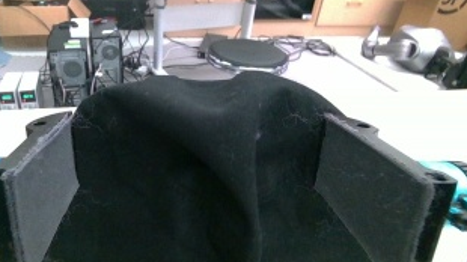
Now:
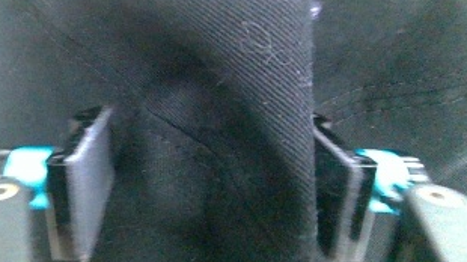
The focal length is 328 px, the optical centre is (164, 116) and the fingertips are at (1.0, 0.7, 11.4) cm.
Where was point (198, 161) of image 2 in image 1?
[203, 209]
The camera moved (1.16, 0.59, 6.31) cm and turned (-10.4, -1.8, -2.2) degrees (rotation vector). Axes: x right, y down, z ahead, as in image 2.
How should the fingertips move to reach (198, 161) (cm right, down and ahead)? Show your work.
In image 1: (203, 209)
Lens distortion: small, but the point shifts too little to triangulate reliably
Estimated depth ≈ 9.0 cm
Right of the camera = (x − centre x) × depth ÷ focal length = (198 − 164) × 9.0 ÷ 328 = 0.9 cm
Down from the camera = (y − centre y) × depth ÷ focal length = (161 − 116) × 9.0 ÷ 328 = 1.2 cm
From the fingertips = (right, down, depth) − fingertips = (0.9, 1.2, 9.0) − (1.0, 0.7, 11.4) = (-0.1, 0.5, -2.4) cm
Would the fingertips close on that exact spot? yes
